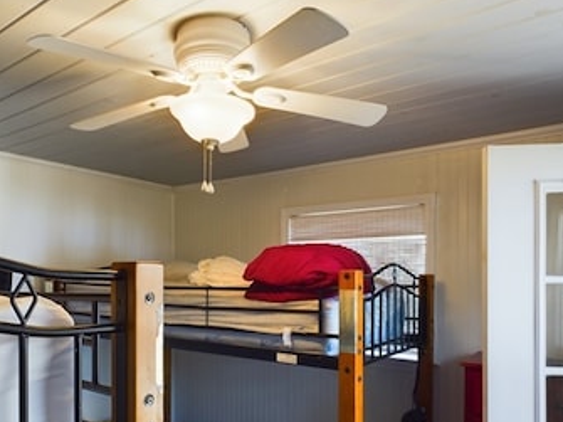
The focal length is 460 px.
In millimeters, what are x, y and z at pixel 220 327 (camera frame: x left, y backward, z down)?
(271, -1946, 511)

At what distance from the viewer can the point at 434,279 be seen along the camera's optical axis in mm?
2602

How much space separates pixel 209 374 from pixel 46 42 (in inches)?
105

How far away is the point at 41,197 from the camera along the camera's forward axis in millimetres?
2809

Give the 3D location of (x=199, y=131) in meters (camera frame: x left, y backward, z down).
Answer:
(0.25, -1.39, -0.23)

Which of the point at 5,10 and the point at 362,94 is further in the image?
the point at 362,94

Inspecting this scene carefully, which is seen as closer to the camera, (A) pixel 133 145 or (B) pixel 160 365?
(B) pixel 160 365

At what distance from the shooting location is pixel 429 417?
7.88ft

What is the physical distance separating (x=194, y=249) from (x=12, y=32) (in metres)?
2.33

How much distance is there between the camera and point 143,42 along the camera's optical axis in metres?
1.46

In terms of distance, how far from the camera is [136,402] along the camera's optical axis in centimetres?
78

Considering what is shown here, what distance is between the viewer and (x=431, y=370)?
2467 mm

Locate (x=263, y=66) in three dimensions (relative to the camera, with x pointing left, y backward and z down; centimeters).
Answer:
(6, -124, -36)

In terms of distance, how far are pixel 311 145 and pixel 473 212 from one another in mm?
915

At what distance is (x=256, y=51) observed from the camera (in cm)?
117

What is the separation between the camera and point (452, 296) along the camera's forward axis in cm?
256

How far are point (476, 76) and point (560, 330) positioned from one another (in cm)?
93

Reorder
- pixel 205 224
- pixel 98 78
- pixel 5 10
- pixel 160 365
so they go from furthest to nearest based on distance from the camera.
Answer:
pixel 205 224
pixel 98 78
pixel 5 10
pixel 160 365

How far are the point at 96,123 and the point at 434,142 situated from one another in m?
1.80

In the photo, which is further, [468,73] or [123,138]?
[123,138]

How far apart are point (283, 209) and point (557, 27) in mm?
1891

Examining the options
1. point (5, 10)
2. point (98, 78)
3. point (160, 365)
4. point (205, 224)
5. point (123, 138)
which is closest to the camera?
point (160, 365)

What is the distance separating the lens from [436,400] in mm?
2512
